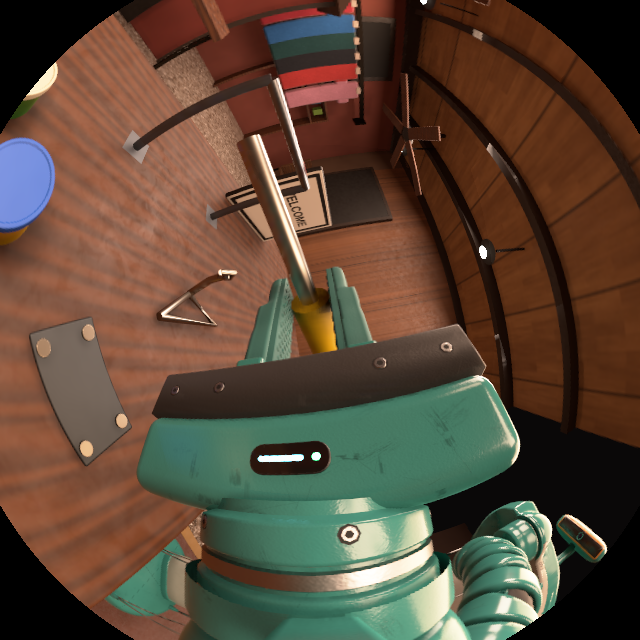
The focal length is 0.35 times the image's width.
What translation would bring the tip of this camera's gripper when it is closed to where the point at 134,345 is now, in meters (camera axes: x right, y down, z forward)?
(-0.272, 0.062, 0.102)

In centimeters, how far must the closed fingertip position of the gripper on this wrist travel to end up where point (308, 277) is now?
2.5

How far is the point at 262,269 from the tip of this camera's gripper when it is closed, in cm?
85.6

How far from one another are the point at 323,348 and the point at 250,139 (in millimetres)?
132

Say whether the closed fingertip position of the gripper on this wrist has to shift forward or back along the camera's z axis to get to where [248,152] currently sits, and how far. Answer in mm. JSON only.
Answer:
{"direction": "back", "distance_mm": 73}

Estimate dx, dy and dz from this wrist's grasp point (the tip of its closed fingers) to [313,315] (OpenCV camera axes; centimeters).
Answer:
(0.3, 2.1, -1.8)

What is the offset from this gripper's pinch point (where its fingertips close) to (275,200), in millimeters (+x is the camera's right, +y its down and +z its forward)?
(-14, -34, -56)

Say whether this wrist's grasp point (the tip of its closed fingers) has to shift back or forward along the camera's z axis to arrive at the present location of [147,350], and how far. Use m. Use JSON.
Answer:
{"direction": "forward", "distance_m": 0.128}

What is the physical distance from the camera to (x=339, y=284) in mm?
123

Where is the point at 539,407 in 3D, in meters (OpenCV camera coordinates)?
(2.531, 1.009, 1.526)

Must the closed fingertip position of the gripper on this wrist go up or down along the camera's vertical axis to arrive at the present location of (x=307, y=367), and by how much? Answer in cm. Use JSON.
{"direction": "down", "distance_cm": 3.8}

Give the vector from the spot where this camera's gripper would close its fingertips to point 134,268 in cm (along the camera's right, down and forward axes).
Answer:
(-29.3, -6.0, 11.6)

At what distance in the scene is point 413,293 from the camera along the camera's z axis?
3523 mm

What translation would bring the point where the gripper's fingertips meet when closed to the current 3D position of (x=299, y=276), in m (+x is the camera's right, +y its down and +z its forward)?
(-0.004, -0.001, -0.028)

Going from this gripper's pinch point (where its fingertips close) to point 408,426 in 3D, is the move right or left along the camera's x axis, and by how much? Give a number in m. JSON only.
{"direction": "right", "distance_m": 0.027}

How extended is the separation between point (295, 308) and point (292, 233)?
0.047 metres

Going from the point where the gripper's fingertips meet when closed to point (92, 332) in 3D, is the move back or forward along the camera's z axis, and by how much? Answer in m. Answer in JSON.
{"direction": "forward", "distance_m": 0.020}

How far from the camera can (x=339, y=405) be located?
0.053m

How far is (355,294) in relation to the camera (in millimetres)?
112
